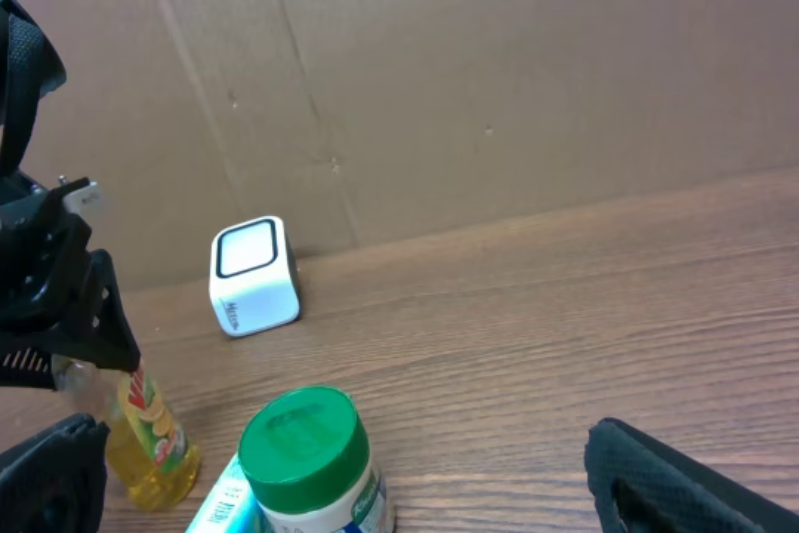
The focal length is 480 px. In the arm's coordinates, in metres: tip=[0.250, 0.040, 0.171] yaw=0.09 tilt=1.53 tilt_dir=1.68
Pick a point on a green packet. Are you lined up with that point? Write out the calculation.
Green packet: at (238, 511)
Spot straight below the gripper: below the image
Gap right in the image ~ -0.109 m
Gap up in the image ~ 0.102 m
Image right, in the arm's axes = (cos(yaw), sin(yaw)) = (cos(0.09), sin(0.09)) = (0.996, 0.090)
Image up, in the arm's axes = (-sin(yaw), cos(yaw)) = (-0.090, 0.996)
Move = gap right * image right + gap up * image up = -0.109 * (0.996, 0.090) + 0.102 * (-0.090, 0.996) = (-0.118, 0.092) m
New position = tip + move = (0.250, 0.040) + (-0.118, 0.092) = (0.132, 0.132) m
Distance to move = sqrt((-0.118)**2 + 0.092**2) = 0.150 m
Lined up (within 0.02 m)? 0.150 >= 0.02, so no
